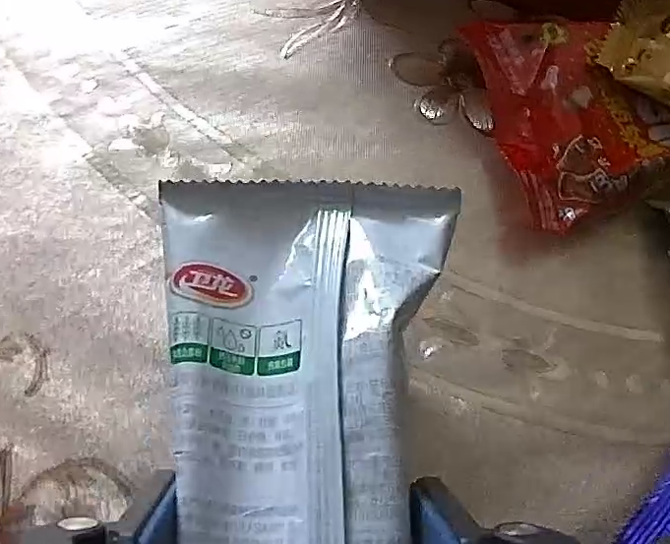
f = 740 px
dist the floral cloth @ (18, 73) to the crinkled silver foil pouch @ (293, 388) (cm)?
15.1 centimeters.
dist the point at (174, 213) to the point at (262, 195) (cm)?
1.9 centimeters.
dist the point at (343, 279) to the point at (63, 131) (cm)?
11.1 centimeters.
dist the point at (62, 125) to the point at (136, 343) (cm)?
7.7 centimeters.
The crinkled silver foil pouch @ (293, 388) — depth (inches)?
5.4 inches.
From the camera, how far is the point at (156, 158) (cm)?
20.3 centimeters.
